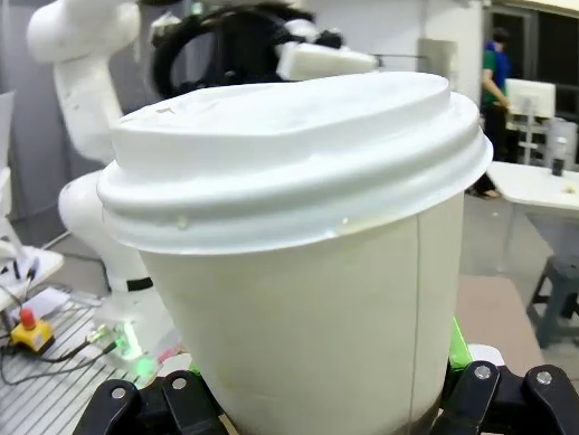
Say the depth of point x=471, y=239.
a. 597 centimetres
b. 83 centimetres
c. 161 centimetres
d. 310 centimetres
d
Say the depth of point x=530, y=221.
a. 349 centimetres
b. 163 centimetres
a
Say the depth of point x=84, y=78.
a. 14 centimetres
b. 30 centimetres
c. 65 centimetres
c
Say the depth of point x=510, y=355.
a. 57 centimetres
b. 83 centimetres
a
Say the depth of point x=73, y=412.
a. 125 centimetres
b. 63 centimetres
b
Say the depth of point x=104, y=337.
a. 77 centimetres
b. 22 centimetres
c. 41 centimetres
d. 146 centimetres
a
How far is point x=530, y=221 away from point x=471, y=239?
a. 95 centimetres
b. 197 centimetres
a
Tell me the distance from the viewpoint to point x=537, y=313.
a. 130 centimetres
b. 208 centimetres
b
